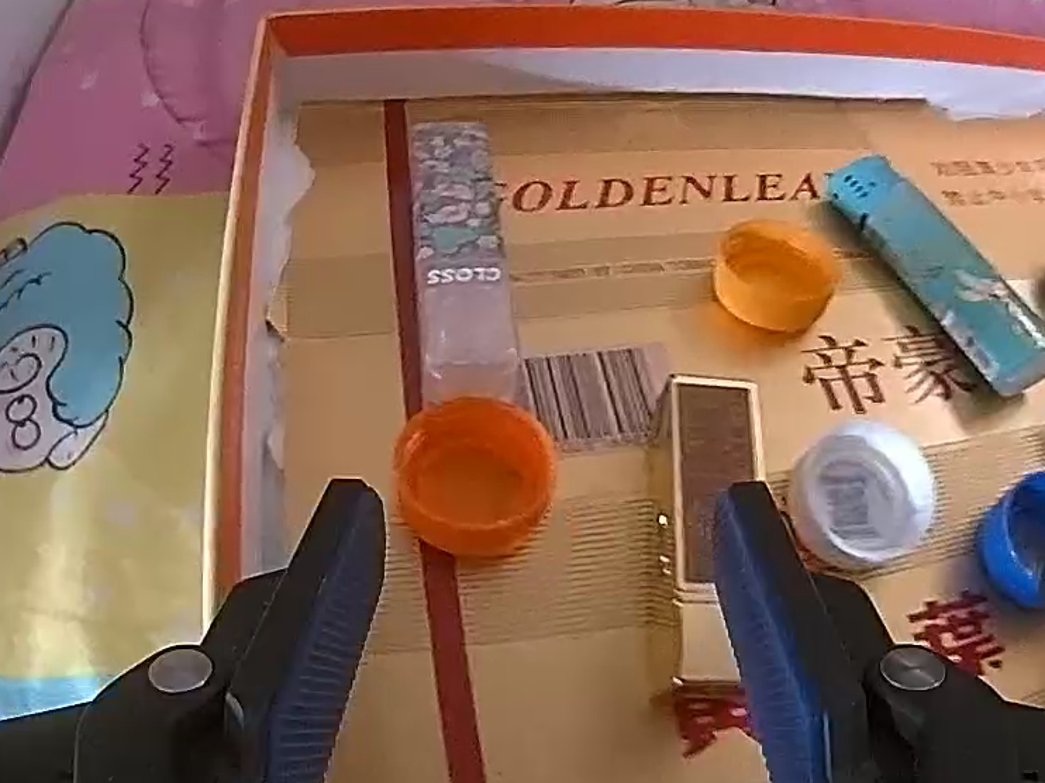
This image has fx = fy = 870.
1. If this photo were turned upside down, which would then appear higher in it: the orange cap located at [472, 465] or the teal lighter?
the orange cap
2. Would moving the teal lighter a bit to the right, as the camera sees it, bring it sideways closer to the orange cap located at [472, 465]?
no
3. Two claims: the orange cap located at [472, 465] is to the left of the teal lighter, or the orange cap located at [472, 465] is to the right of the teal lighter, from the camera's view. Which direction appears in the false claim: right or left?
right
